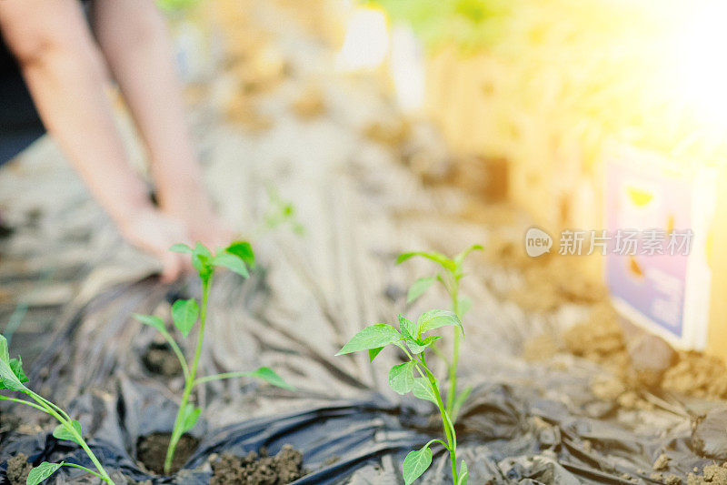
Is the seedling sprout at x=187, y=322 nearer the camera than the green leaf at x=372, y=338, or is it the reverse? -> In the comparison between the seedling sprout at x=187, y=322 and the green leaf at x=372, y=338, the closer to the camera is the green leaf.
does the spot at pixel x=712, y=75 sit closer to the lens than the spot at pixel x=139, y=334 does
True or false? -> True.
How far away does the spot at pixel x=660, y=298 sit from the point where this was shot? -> The spot at pixel x=660, y=298 has a depth from the camera of 670 mm.
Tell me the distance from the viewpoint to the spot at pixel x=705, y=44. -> In camera coordinates, the spot at pixel x=705, y=44 has a depth of 632 mm.
